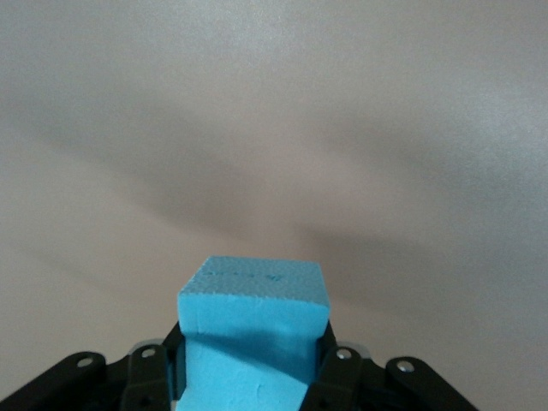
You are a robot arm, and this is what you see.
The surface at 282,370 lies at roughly 0.124 m from the camera.
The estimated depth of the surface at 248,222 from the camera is 0.293 m.
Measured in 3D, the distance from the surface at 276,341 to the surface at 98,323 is 0.329 m.
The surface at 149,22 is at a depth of 0.244 m.
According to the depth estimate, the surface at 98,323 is 0.370 m from the camera.
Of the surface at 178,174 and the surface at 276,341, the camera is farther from the surface at 178,174.
